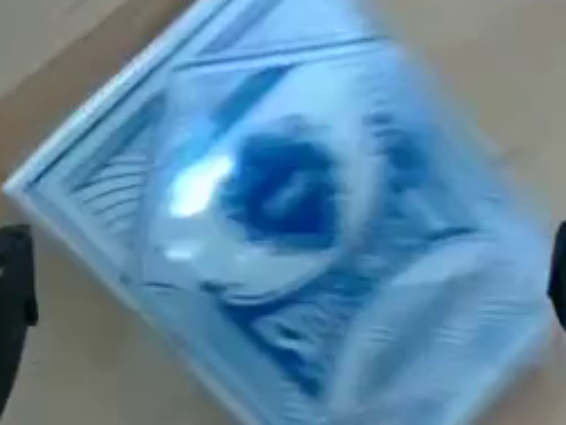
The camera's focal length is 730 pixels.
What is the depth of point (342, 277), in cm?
12.6
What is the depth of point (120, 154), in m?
0.116
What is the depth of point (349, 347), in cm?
12.7
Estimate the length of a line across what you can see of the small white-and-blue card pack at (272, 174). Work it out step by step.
Real size: about 9.1 cm
Edges: (146, 48), (496, 397)
Apparent size = sqrt((496 - 146)^2 + (397 - 48)^2) = 494 px
